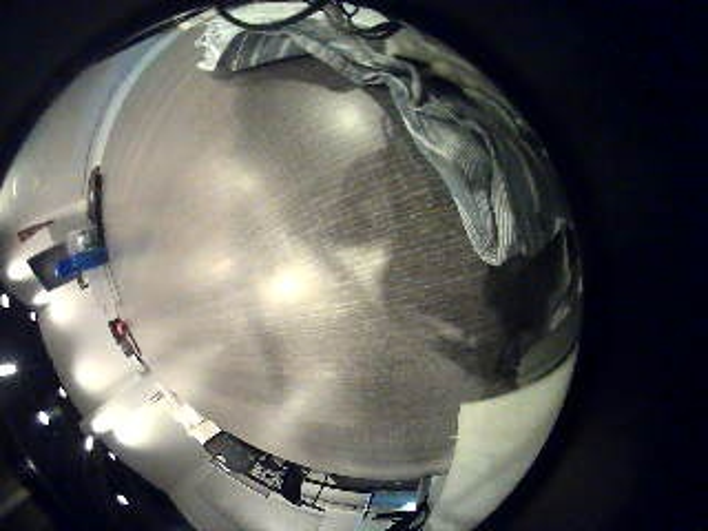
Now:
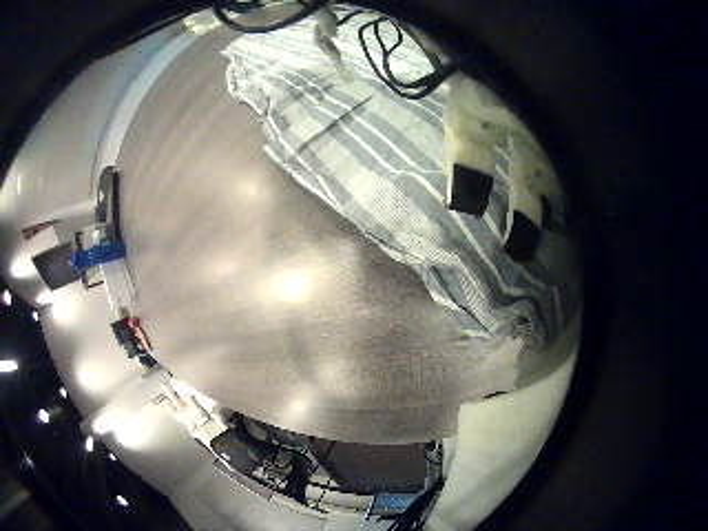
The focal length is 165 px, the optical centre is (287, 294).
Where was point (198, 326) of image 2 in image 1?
[171, 340]
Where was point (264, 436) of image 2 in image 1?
hidden
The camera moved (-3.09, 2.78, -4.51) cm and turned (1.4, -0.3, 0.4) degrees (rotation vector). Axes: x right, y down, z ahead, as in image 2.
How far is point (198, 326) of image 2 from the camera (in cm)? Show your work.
In image 1: (171, 340)
Lens distortion: too large to triangulate
Depth ≈ 29.1 cm
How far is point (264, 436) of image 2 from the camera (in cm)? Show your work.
In image 1: hidden, so can't triangulate
Depth ≈ 107.5 cm
